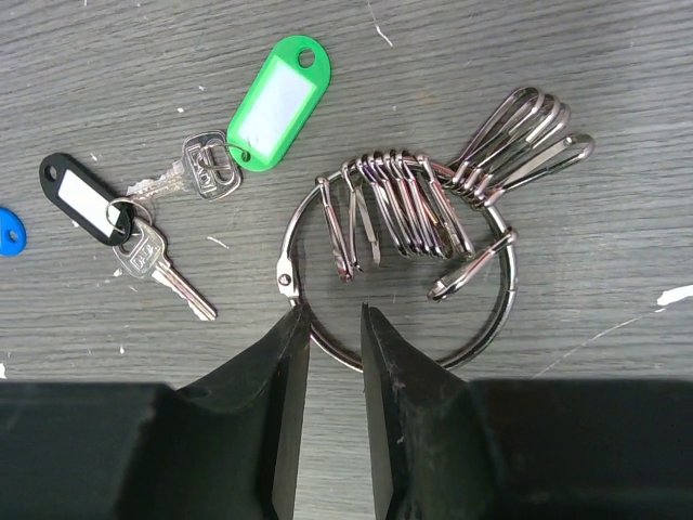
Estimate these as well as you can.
<question>Viewed from the camera, which direction does the black-tagged key at (70, 186) move if it trades places with the green tag at (287, 89): right or left?</question>
<answer>Right.</answer>
<question>If you cut the photo in half but wanted to keep the black-tagged key at (70, 186), which half would you keep, right or left?</question>
<answer>Left.</answer>
<question>If this picture were rotated 90 degrees clockwise, which of the green tag at (287, 89) or the black-tagged key at (70, 186) would be further left?</question>
<answer>The black-tagged key.</answer>
